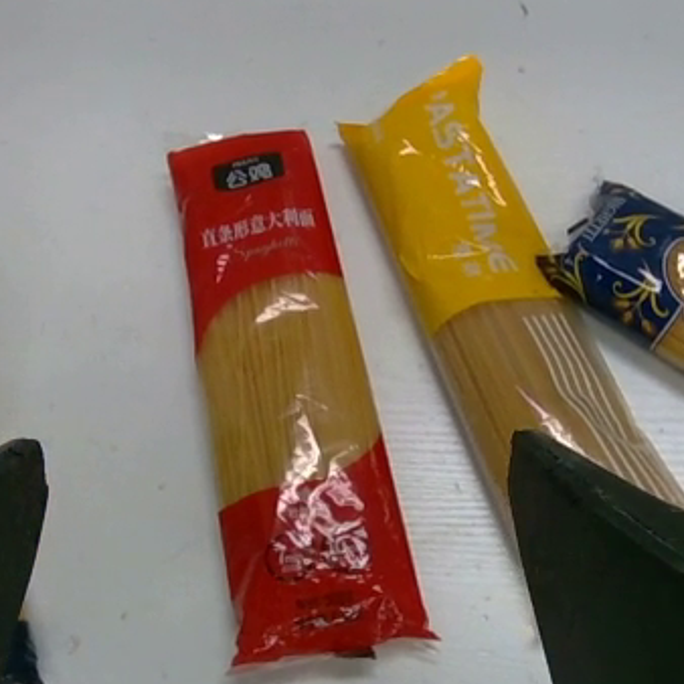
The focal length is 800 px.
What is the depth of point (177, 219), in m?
0.47
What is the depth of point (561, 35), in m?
0.51
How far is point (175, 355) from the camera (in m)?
0.43
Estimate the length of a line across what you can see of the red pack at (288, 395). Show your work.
Physical size: about 8.0 cm
Endpoints: (206, 406), (369, 385)
Size in the image = sqrt((369 - 206)^2 + (406 - 385)^2) = 164 px
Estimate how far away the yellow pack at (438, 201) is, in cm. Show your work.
Physical size: about 7.2 cm
Endpoints: (383, 222), (510, 176)
Size in the image = sqrt((510 - 383)^2 + (222 - 176)^2) = 135 px
Distance = focal length * physical size / size in the image = 800 * 7.2 / 135 = 42.7 cm
